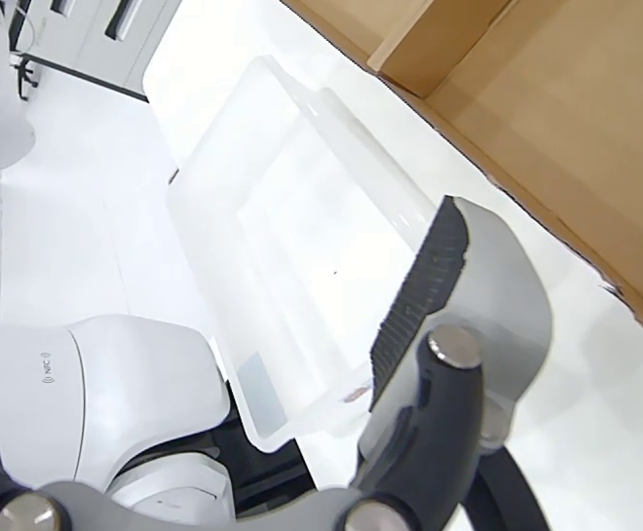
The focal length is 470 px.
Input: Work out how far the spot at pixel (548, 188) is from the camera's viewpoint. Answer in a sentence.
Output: The camera sees the spot at pixel (548, 188) at a depth of 344 millimetres.
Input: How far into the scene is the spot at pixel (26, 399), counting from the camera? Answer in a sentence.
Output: The distance between the lens and the spot at pixel (26, 399) is 428 millimetres.
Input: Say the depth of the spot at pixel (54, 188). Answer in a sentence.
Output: The camera sees the spot at pixel (54, 188) at a depth of 3523 millimetres.
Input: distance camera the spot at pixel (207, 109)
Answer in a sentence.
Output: From the lens, the spot at pixel (207, 109) is about 672 millimetres away.
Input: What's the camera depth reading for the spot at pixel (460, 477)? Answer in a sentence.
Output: From where the picture was taken, the spot at pixel (460, 477) is about 72 millimetres away.
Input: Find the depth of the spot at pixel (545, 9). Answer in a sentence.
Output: The distance between the camera and the spot at pixel (545, 9) comes out to 357 millimetres.
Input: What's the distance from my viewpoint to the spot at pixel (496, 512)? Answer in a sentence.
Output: The spot at pixel (496, 512) lies at roughly 87 millimetres from the camera.
